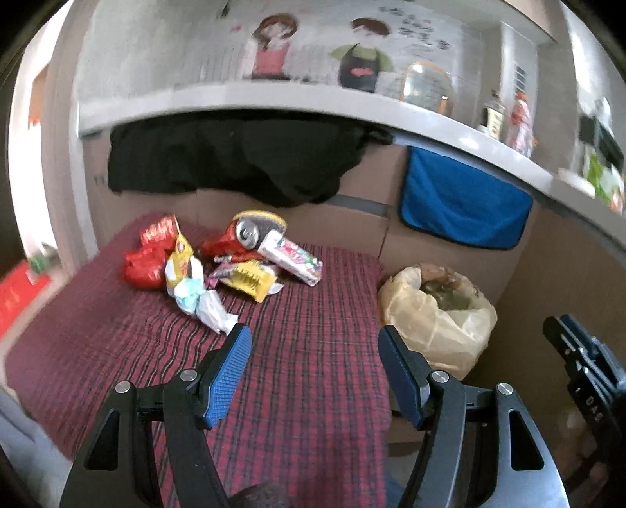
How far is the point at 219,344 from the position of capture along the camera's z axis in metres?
0.27

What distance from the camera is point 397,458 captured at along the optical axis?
0.44 meters

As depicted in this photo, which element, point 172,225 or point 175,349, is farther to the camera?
point 172,225

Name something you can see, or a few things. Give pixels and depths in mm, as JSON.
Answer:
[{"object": "white crumpled wrapper", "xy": [207, 309], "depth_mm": 255}, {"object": "plaid-covered bench", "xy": [313, 352], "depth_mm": 288}, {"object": "yellow wrapper", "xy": [250, 279], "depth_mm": 333}, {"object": "red snack bag", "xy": [151, 254], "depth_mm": 307}, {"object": "printed sweet box", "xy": [294, 260], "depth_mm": 383}, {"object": "crushed can", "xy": [247, 235], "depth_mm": 383}]

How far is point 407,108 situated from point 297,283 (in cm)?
36.9

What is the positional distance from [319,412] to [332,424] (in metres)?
0.02

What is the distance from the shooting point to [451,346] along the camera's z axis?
0.32 m

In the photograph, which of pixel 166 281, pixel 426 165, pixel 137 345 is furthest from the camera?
pixel 426 165

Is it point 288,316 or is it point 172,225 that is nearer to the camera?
point 288,316

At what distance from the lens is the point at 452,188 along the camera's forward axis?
40.8 cm

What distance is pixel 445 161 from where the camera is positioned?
388 mm

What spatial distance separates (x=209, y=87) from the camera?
1.126 feet

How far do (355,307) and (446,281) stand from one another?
25.5cm

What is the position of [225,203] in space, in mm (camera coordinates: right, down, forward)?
(-194, -135, 496)

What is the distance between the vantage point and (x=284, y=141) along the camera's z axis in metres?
0.39

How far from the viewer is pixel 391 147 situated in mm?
399

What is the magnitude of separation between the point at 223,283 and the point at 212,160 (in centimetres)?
25.2

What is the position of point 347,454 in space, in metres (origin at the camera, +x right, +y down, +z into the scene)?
(0.033, 0.187, 0.179)
